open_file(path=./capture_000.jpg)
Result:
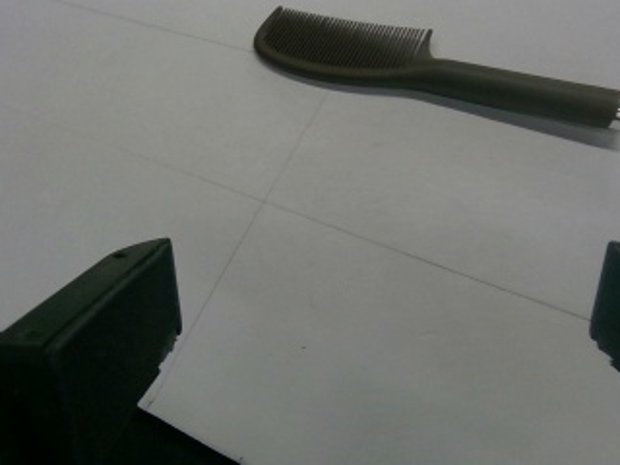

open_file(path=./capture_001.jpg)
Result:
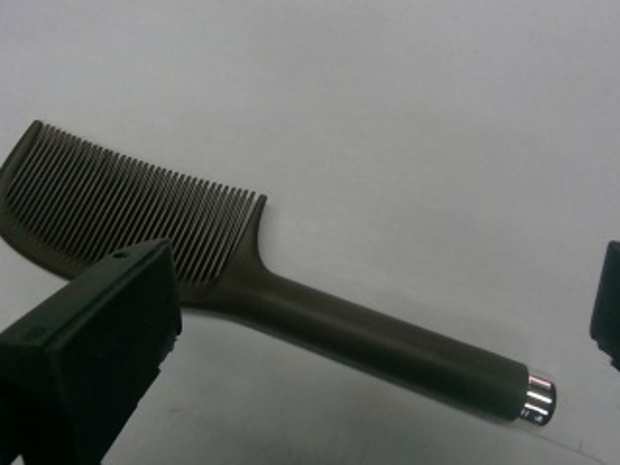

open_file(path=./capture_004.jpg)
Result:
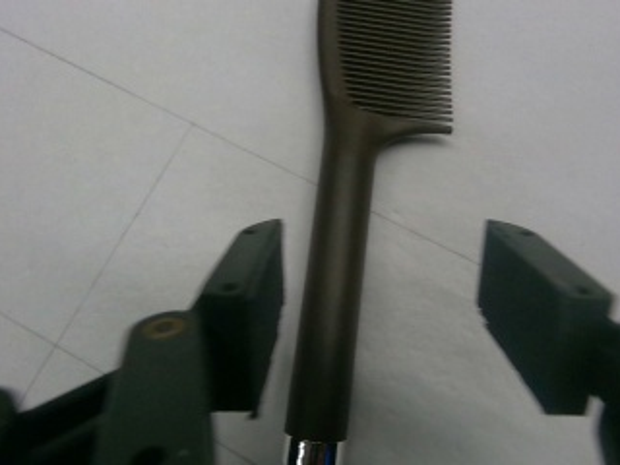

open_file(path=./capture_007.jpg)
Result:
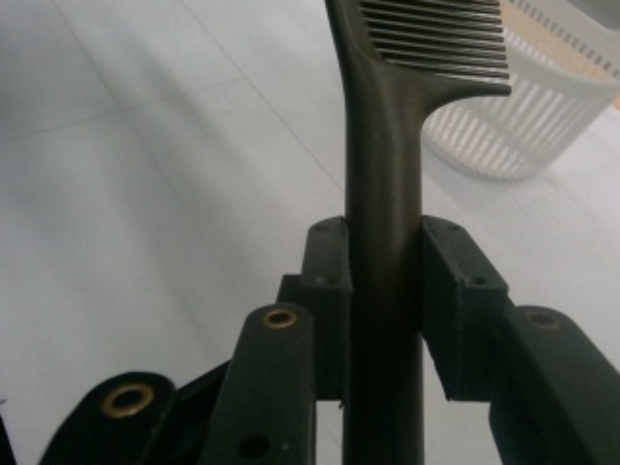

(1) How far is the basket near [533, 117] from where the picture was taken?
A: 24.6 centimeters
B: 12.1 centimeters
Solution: A: 24.6 centimeters
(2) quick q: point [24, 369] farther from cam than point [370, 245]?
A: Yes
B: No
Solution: A: Yes
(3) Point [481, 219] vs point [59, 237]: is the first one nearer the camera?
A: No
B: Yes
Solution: A: No
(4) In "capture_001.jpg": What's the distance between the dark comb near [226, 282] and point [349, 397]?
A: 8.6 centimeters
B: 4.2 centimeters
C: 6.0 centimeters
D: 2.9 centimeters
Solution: C: 6.0 centimeters
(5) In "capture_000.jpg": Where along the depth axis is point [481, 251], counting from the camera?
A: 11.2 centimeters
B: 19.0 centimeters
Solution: B: 19.0 centimeters
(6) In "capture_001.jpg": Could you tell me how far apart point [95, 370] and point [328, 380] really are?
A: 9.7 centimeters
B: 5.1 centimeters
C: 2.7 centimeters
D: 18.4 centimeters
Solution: A: 9.7 centimeters
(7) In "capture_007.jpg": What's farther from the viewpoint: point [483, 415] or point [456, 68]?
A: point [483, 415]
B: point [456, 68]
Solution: A: point [483, 415]
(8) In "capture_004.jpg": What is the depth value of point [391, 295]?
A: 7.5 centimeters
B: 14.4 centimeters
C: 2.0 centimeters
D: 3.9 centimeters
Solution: B: 14.4 centimeters
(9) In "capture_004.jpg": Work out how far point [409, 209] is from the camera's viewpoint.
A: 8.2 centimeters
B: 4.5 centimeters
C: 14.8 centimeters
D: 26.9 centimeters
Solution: C: 14.8 centimeters
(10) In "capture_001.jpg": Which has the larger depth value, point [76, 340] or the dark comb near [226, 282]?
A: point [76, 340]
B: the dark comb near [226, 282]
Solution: B: the dark comb near [226, 282]
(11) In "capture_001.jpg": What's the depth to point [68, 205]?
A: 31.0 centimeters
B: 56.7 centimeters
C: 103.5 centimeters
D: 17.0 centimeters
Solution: D: 17.0 centimeters
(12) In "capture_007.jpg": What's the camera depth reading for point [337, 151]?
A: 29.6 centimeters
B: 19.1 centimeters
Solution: A: 29.6 centimeters
